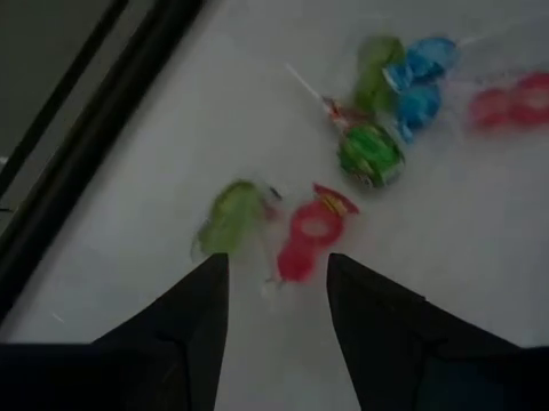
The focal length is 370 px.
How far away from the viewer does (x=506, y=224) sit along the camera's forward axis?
181 mm

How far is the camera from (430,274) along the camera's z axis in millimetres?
181

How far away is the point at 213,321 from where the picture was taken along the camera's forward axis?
0.255 feet

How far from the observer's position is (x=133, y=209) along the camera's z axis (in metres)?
0.217

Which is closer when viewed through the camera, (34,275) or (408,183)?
(408,183)

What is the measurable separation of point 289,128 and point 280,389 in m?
0.138

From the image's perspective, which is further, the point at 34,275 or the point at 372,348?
the point at 34,275

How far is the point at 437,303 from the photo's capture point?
177 millimetres

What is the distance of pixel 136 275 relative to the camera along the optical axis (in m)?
0.205

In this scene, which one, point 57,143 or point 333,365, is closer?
point 333,365

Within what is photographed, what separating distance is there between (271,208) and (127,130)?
0.362 feet

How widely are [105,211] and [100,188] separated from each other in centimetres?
1.6

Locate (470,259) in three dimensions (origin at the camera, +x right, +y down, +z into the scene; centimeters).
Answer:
(9.2, 2.6, 17.9)

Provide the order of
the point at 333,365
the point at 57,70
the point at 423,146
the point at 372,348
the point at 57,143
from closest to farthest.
the point at 372,348 → the point at 333,365 → the point at 423,146 → the point at 57,143 → the point at 57,70

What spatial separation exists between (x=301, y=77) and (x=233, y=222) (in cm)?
9.6

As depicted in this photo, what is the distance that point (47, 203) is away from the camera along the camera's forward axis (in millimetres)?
211

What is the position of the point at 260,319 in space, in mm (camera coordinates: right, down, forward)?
(-8, 58, 188)

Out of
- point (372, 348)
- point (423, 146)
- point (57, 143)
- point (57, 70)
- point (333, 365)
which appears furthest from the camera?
point (57, 70)

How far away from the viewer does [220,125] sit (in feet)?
0.727

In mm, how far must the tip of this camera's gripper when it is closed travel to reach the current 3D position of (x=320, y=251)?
82

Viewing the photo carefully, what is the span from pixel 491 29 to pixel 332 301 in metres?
0.191

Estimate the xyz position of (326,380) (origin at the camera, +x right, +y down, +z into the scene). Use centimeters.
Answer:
(2.4, 8.3, 17.6)

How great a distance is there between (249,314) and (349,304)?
11.0cm

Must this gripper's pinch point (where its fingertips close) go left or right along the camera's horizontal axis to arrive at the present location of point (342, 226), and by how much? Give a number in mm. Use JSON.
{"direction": "right", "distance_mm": 31}

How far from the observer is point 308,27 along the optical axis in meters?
0.229

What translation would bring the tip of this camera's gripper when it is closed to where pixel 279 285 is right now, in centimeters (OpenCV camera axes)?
(0.0, 2.1, 8.1)

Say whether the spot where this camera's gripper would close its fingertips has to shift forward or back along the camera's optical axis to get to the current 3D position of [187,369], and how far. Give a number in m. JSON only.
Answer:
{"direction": "back", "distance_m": 0.051}
